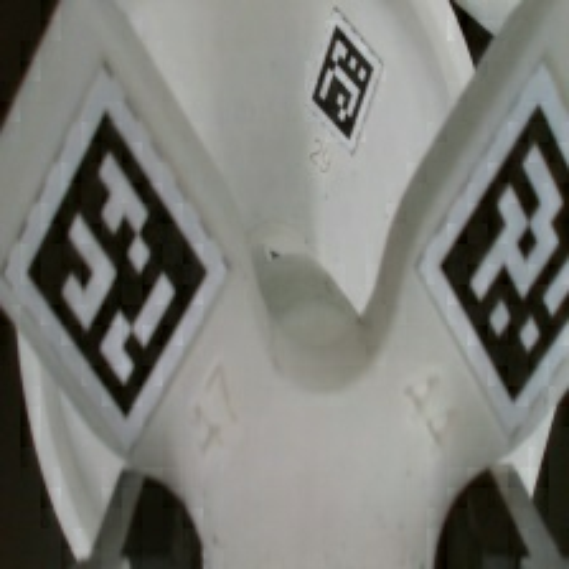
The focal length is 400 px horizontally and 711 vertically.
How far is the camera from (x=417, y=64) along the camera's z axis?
176mm

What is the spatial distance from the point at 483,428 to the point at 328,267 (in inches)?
4.56

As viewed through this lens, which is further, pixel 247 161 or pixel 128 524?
pixel 247 161

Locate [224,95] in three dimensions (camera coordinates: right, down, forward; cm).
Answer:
(-2.7, -4.4, 16.9)

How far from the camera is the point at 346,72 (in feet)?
0.57

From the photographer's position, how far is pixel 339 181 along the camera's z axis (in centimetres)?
17.9

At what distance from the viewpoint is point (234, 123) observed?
0.559ft

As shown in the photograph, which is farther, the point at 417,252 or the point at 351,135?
the point at 351,135

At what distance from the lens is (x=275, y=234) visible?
17.5 cm

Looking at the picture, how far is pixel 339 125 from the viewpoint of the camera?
17.7 cm

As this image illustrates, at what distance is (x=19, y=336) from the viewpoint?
0.16 m

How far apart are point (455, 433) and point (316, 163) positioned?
11.8cm

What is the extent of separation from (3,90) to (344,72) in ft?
0.45

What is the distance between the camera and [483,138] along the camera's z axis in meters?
0.06

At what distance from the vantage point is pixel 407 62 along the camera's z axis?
17.6cm

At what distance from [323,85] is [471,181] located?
4.73 inches

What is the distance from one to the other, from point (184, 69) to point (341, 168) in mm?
71

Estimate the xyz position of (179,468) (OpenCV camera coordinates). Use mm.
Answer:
(-18, 18, 67)

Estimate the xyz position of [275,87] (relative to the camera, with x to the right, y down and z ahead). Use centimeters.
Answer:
(-0.6, -4.6, 17.1)

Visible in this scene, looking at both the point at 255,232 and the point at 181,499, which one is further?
the point at 255,232
